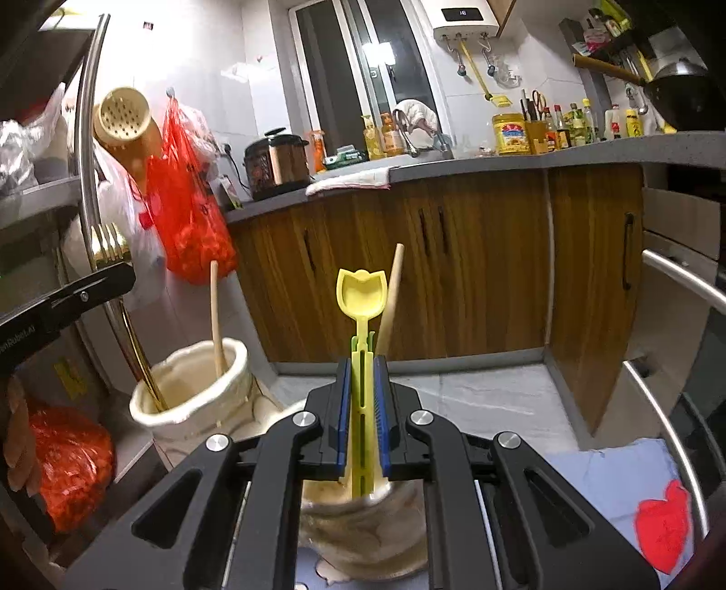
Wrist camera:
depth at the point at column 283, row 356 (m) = 1.23
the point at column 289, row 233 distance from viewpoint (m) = 0.97
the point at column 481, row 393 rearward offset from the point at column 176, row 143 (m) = 0.22
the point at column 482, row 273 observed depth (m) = 0.87
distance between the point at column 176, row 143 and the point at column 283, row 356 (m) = 1.00
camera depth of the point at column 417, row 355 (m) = 1.06
